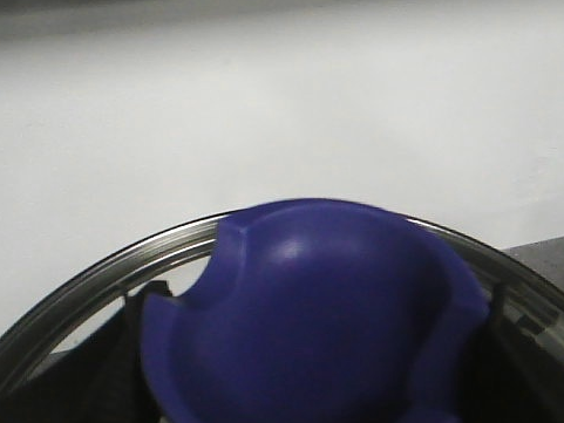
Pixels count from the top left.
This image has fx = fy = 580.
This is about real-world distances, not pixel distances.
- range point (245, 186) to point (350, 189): 8.8 centimetres
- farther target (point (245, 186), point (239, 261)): Point (245, 186)
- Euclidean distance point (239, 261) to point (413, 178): 39.0 centimetres
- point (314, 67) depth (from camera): 40.3 centimetres
